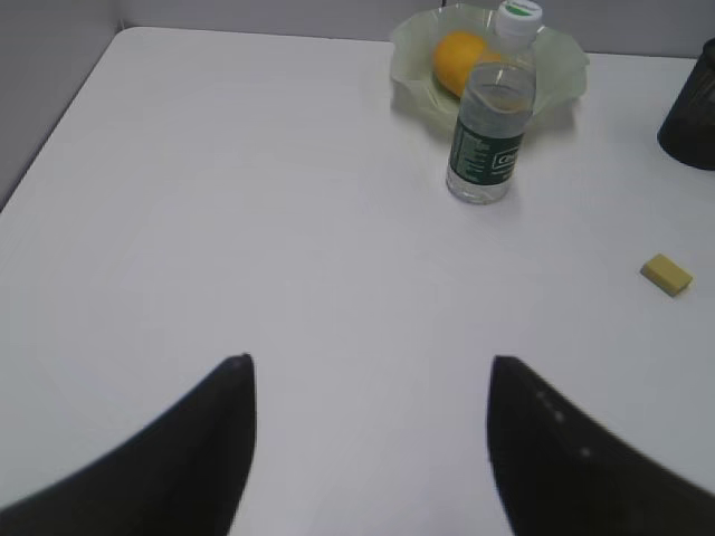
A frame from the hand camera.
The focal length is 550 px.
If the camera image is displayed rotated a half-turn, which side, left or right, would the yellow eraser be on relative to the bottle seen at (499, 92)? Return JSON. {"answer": "left"}
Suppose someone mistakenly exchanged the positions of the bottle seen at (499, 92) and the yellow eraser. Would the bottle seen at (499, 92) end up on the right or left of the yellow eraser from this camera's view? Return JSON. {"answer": "right"}
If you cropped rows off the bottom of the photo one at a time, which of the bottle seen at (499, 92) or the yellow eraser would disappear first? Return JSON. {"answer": "the yellow eraser"}
